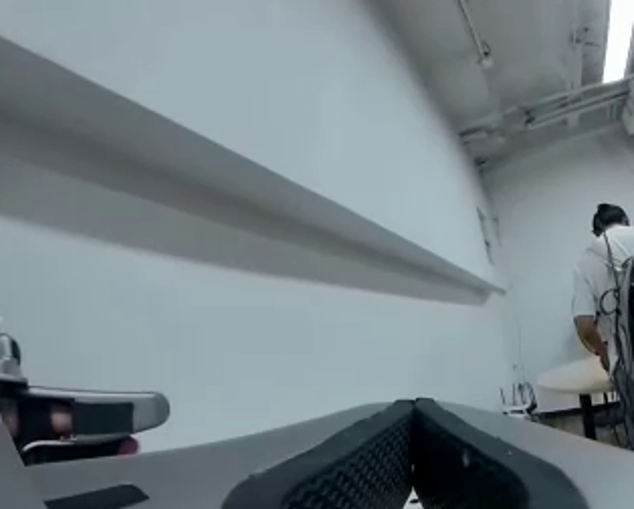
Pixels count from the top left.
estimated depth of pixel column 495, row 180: 3.13 metres
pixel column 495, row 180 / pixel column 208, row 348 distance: 3.59 metres
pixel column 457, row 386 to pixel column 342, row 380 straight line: 1.00 metres
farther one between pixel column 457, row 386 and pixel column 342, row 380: Pixel column 457, row 386
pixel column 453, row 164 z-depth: 2.03 metres
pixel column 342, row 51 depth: 0.96 metres
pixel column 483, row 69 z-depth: 1.95 metres
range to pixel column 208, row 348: 0.58 metres
